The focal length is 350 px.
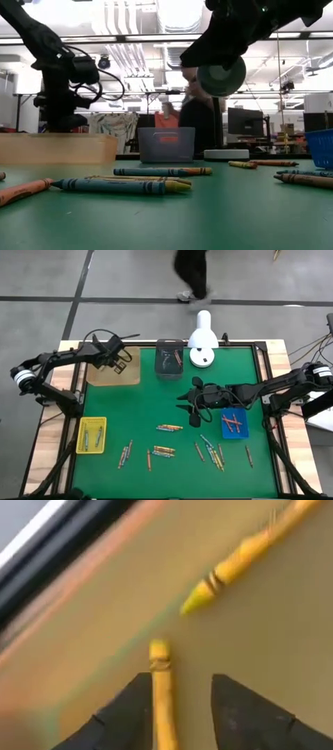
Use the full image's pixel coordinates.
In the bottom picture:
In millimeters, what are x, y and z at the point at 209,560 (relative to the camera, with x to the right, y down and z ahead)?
(19, -29, 156)

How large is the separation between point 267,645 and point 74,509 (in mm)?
115

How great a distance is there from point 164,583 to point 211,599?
0.076 feet

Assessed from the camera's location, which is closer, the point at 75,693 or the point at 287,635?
the point at 287,635

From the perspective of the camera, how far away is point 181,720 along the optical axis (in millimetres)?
164

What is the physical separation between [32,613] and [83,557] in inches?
1.70

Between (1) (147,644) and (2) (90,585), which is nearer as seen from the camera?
(2) (90,585)

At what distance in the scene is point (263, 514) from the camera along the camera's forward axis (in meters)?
0.15

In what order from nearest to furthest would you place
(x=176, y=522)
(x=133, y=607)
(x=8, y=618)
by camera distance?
(x=176, y=522)
(x=133, y=607)
(x=8, y=618)

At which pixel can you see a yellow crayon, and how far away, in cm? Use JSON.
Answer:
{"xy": [166, 732], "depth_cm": 15.7}

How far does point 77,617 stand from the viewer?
156 millimetres

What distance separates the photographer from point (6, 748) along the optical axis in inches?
6.41

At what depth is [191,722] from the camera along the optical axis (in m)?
0.16

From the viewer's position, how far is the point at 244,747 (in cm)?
7.9

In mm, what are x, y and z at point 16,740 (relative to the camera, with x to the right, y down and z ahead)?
(-75, 58, 168)

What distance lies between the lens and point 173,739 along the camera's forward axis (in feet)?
0.52

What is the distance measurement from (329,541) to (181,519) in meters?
0.06

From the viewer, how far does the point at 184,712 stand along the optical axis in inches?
6.40
